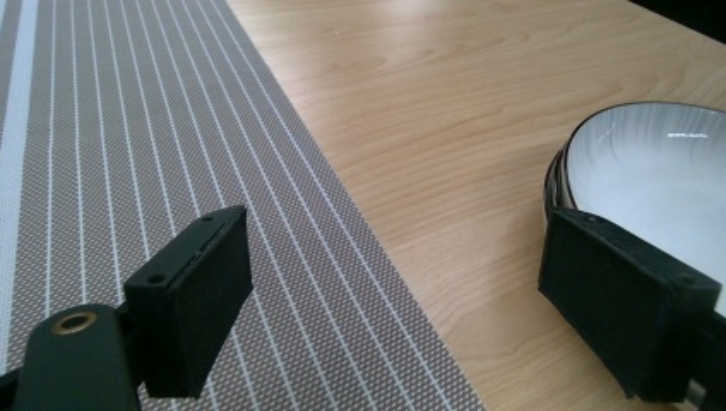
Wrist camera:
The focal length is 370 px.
Q1. Which of the point at (408, 107) and the point at (103, 165) is at the front, depth-wise? Format: JSON
A1. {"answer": "point at (103, 165)"}

Q2. Which sits in front relative to the camera, the point at (302, 178) or the point at (283, 363)? Format: JSON
A2. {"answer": "point at (283, 363)"}

Q3. Is it the point at (697, 279) or the point at (403, 209) that's closer to the camera? Format: JSON
A3. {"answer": "point at (697, 279)"}

Q4. How far is the point at (346, 208) from where the picture was taken? [cm] Format: JSON
A4. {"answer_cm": 19.7}

